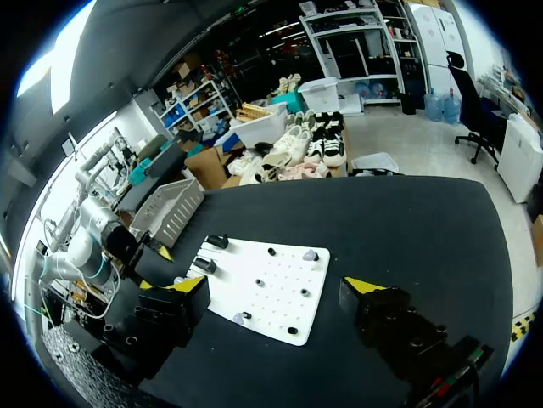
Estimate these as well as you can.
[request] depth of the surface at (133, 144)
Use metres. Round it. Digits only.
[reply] 3.32
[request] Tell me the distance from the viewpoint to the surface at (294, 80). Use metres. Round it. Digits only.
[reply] 1.26
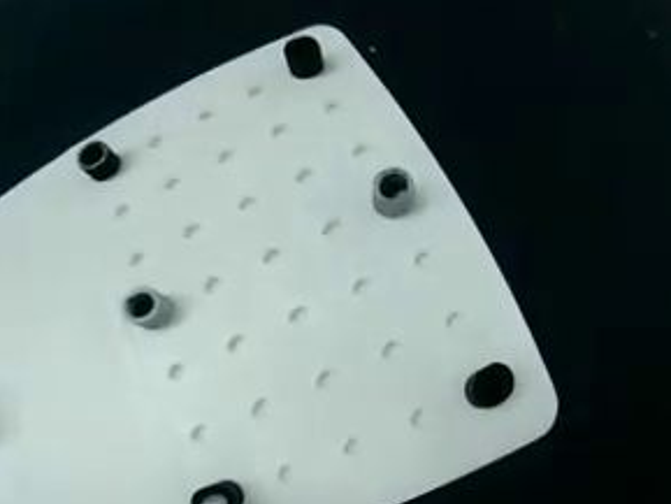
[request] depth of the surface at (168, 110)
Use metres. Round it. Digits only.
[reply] 0.17
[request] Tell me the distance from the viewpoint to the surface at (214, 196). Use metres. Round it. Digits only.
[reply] 0.15
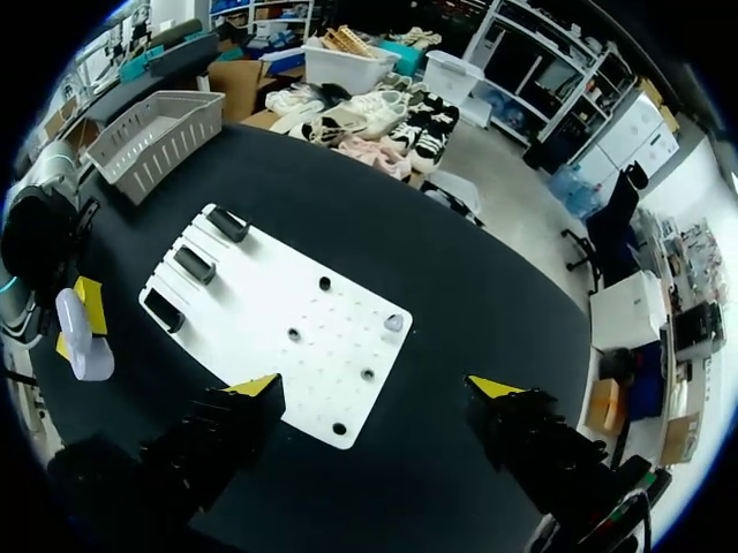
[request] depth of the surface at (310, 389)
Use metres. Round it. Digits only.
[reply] 0.21
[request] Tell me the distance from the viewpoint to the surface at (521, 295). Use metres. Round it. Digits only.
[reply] 0.32
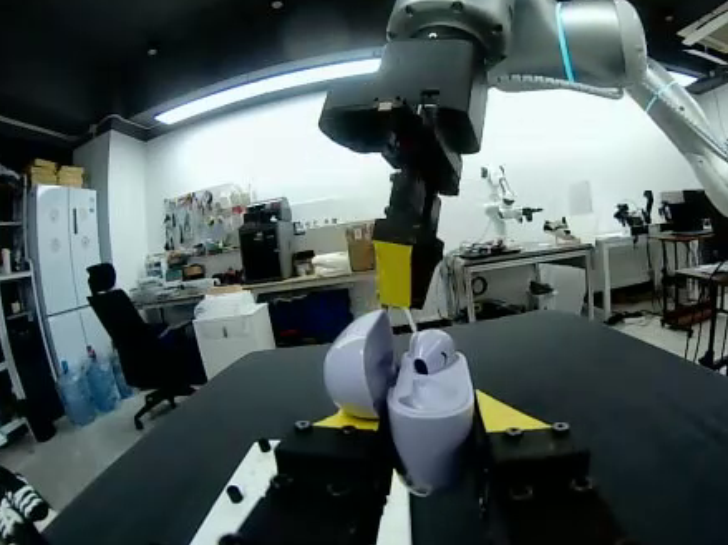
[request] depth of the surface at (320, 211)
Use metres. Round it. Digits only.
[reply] 3.12
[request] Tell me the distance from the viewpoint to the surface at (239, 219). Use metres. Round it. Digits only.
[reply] 3.19
